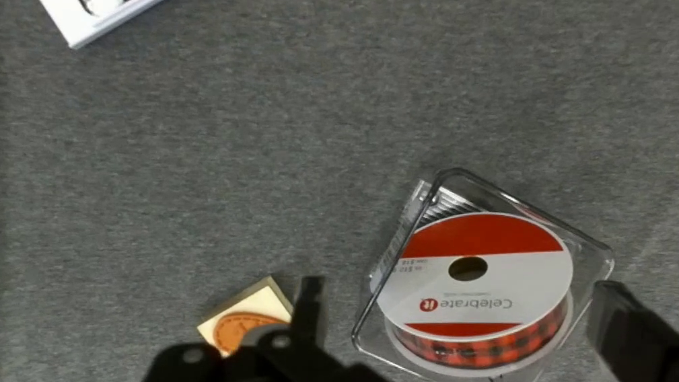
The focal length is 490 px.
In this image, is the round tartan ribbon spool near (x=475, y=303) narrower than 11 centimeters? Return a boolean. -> true
